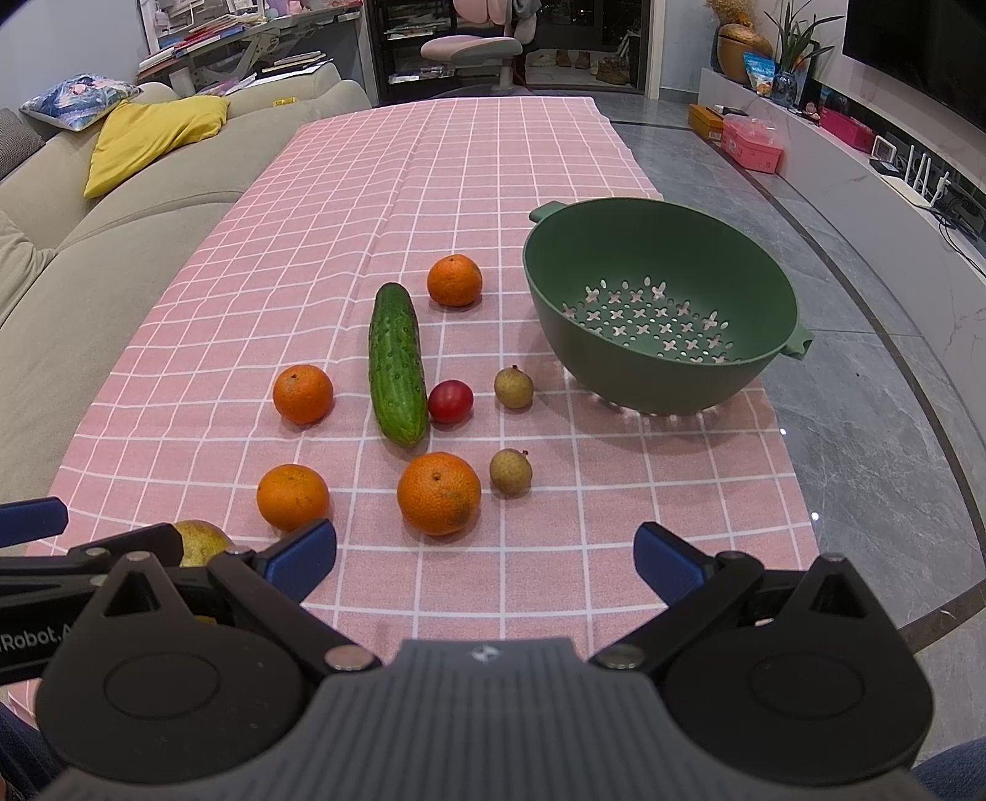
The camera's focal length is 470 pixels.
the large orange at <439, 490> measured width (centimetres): 5
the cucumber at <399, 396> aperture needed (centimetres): 4
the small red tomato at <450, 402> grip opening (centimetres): 3
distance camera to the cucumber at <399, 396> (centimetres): 29
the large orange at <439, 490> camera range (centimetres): 24
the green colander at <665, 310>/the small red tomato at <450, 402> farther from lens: green colander
